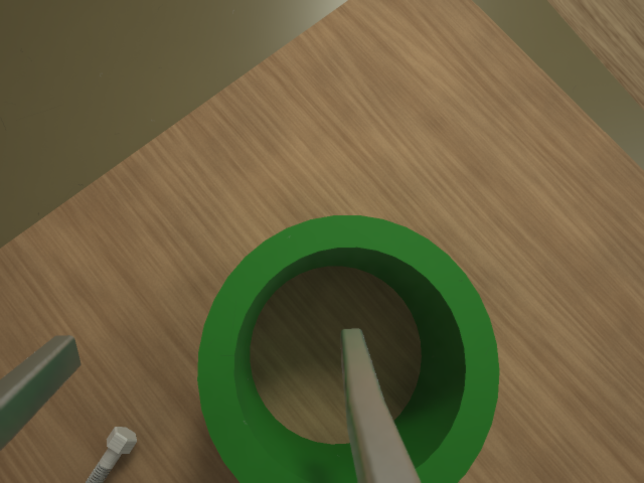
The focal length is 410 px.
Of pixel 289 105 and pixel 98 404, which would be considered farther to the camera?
pixel 289 105

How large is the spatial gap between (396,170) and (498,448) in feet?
0.434

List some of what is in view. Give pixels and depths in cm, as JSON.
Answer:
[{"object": "bolt", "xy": [111, 456], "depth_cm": 15.9}]

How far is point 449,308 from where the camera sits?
139 millimetres

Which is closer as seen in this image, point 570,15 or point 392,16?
point 392,16

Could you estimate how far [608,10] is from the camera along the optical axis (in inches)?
49.09

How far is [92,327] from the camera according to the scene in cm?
17.5

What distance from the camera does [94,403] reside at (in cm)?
16.9

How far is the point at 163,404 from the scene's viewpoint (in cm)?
17.1

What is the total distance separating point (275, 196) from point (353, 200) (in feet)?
0.122

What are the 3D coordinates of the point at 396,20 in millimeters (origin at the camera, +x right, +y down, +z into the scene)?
(40, -116, 215)

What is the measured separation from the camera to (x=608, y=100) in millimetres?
215

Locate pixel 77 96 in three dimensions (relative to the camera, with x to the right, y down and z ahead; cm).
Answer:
(-11.7, -7.0, 19.6)

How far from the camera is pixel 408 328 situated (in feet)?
0.602

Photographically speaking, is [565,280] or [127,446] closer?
[127,446]

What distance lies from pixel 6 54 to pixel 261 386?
20.0cm

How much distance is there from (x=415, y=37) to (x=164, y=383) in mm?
207

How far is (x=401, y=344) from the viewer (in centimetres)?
18.2
